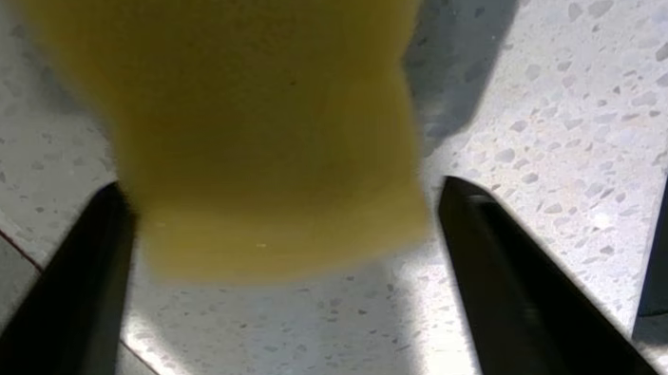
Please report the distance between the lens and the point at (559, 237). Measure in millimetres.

The point at (559, 237) sits about 173 mm away.

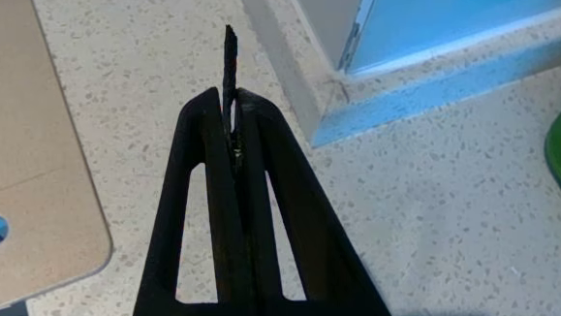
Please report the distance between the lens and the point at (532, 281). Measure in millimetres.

The point at (532, 281) sits about 342 mm away.

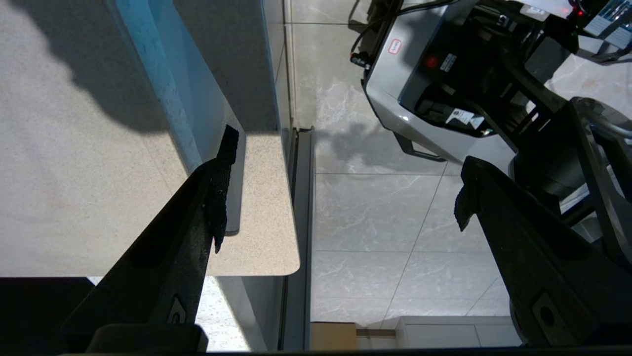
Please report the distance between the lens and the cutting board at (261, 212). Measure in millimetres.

The cutting board at (261, 212) sits about 172 mm away.

